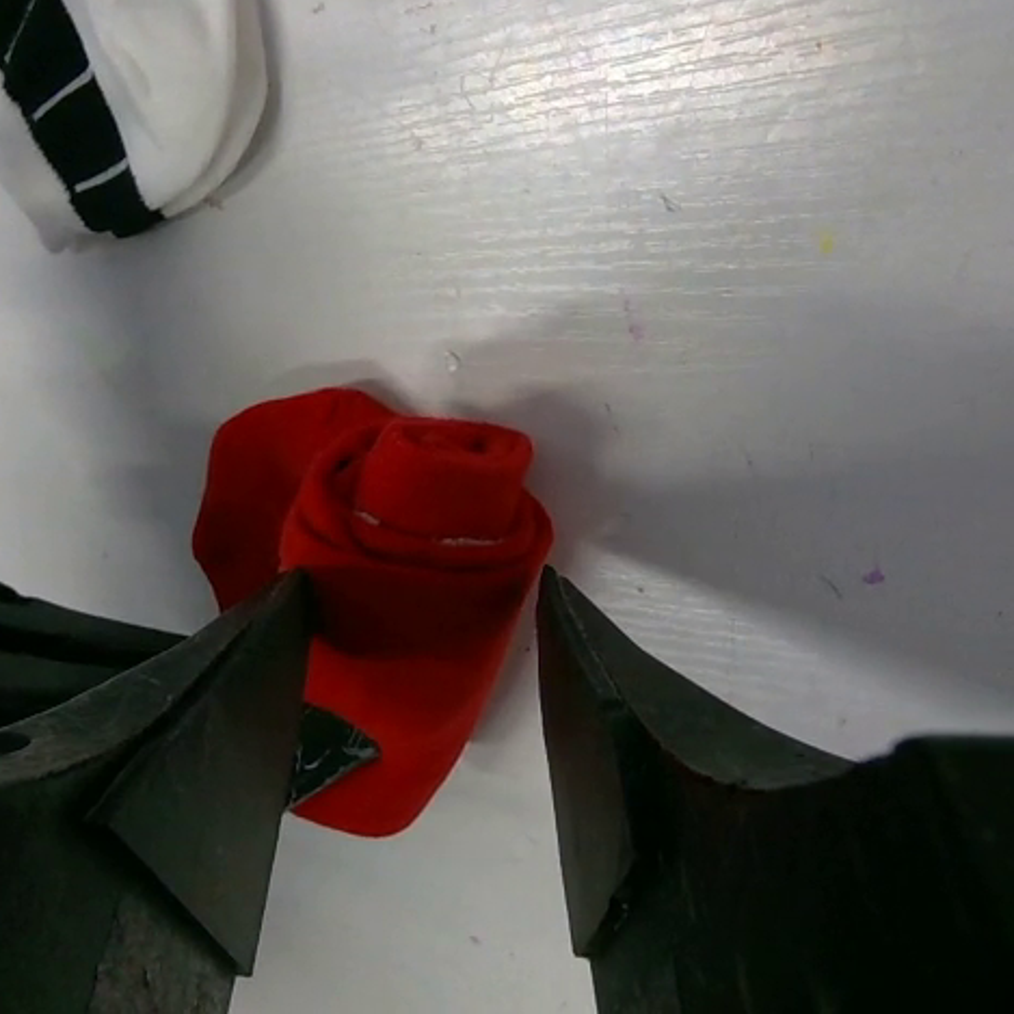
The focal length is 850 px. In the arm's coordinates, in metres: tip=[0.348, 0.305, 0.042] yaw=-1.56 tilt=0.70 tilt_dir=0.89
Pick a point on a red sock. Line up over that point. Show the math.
Red sock: pixel (418, 532)
Going straight down, the gripper lands at: (421, 596)
Offset right in the image ≈ 0.001 m
Offset up in the image ≈ 0.014 m
Image right, in the arm's axes = (cos(yaw), sin(yaw)) = (cos(-1.56), sin(-1.56)) = (0.011, -1.000)
Image up, in the arm's axes = (-sin(yaw), cos(yaw)) = (1.000, 0.011)
Move = offset right · image right + offset up · image up = 0.001 · (0.011, -1.000) + 0.014 · (1.000, 0.011) = (0.014, -0.001) m
New position = tip + move = (0.348, 0.305) + (0.014, -0.001) = (0.362, 0.304) m
Length of the move = √(0.014² + (-0.001)²) = 0.014 m
Already lined up (within 0.02 m)? 0.014 < 0.02, so yes
